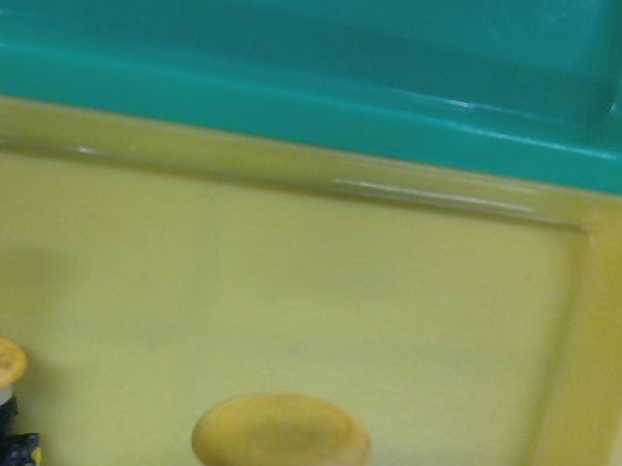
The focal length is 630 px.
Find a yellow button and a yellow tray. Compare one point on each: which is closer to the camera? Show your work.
Yellow button: at (280, 447), depth ≈ 14.3 cm
Yellow tray: at (173, 269), depth ≈ 22.5 cm
Comparison: 14.3 < 22.5
Closer to the camera: yellow button
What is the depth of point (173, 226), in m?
0.221
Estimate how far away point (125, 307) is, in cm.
22.5
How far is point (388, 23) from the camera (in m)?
0.219
